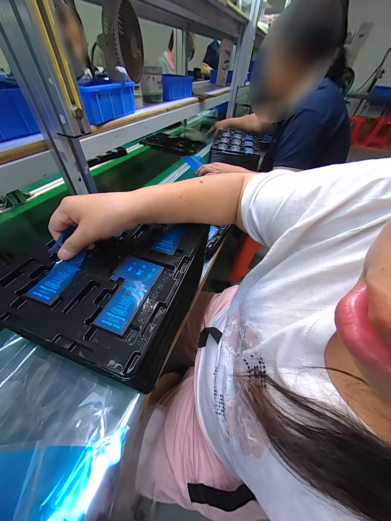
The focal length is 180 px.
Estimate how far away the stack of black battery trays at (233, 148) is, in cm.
94.7
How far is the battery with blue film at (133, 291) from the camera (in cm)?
22.8
